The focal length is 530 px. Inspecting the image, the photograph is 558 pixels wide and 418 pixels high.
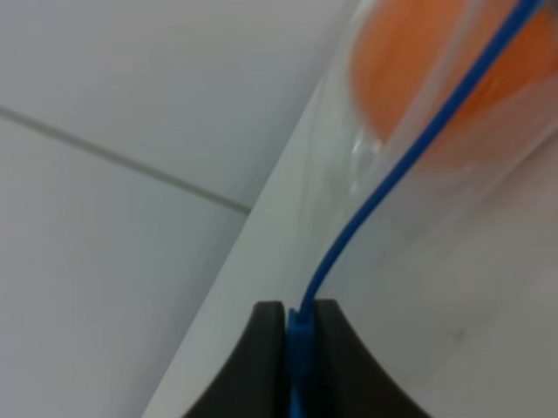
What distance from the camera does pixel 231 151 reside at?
36.0 cm

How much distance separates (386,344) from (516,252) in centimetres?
6.1

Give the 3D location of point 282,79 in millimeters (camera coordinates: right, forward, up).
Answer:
(2, 333, 79)

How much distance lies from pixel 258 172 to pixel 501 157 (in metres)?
0.195

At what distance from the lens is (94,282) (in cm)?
41.3

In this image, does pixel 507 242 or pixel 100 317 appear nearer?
pixel 507 242

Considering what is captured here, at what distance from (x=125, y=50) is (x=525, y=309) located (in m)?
0.256

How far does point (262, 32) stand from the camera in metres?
0.315

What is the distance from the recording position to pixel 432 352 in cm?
19.9

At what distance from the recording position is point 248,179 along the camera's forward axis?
37.5 cm

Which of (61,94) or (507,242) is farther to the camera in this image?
(61,94)

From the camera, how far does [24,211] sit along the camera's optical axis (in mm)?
370

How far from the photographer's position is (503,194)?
201 millimetres

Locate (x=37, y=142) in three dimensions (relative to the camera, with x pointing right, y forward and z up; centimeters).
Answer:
(-15.6, 34.7, 4.1)

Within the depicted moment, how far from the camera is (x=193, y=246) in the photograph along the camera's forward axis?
0.402 metres

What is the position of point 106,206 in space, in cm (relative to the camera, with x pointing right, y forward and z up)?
(-12.1, 37.7, -0.1)

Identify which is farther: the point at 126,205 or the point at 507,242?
the point at 126,205

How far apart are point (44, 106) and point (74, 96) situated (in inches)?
0.81

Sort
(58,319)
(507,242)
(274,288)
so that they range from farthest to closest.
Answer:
(58,319) → (274,288) → (507,242)

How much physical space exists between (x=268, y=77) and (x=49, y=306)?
25.1 centimetres

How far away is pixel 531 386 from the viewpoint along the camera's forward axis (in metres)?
0.172

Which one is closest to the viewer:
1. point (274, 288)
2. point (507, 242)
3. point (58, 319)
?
point (507, 242)

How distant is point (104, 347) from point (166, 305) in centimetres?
7.0
